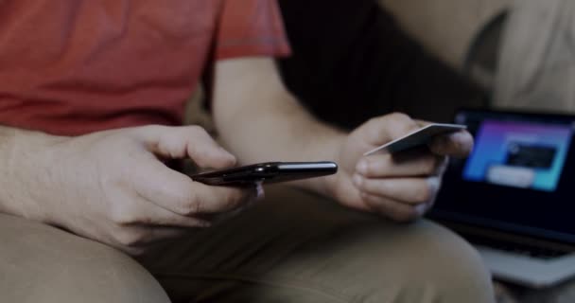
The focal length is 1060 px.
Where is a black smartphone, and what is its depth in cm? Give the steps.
Position in the image: (266, 172)
Opposite edges: (192, 178), (336, 167)
Size in the image = sqrt((336 - 192)^2 + (178 - 167)^2) = 144 px
Actual size ≈ 12.5 cm
Depth = focal length * actual size / size in the image = 1060 * 12.5 / 144 = 92.0 cm
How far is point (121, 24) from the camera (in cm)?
123.3
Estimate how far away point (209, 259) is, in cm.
116.0
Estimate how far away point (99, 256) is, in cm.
95.0
